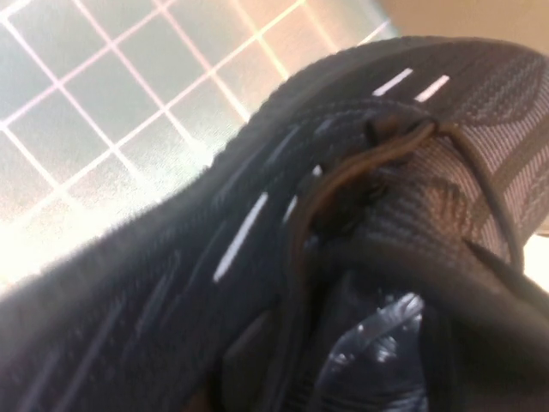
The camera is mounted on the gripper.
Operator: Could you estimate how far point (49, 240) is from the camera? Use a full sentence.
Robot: In this image, the depth of point (49, 240) is roughly 12.2 in.
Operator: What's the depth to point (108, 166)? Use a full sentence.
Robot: The distance between the lens and point (108, 166) is 12.7 in.
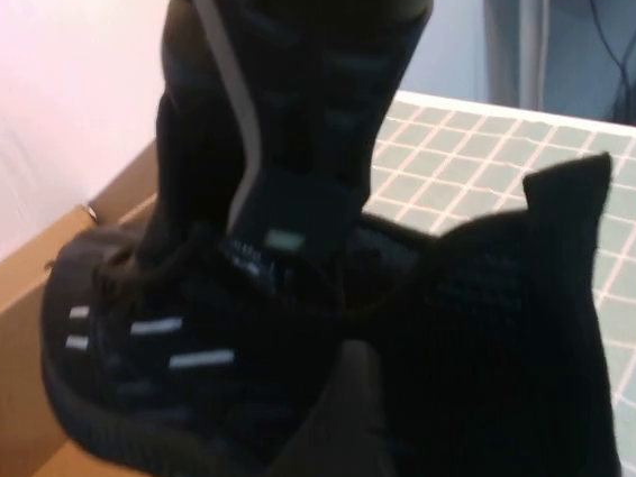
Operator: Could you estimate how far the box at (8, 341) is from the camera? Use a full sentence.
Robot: In this image, the depth of the box at (8, 341) is roughly 17.8 in.
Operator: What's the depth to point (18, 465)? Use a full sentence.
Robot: The distance between the lens and point (18, 465) is 19.3 in.
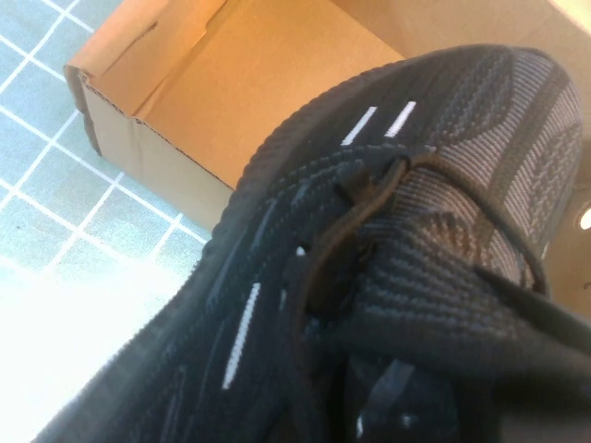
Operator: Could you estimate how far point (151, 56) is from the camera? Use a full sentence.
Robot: In this image, the depth of point (151, 56) is roughly 13.9 in.
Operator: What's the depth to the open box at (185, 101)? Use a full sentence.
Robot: The distance between the lens and the open box at (185, 101) is 16.3 in.
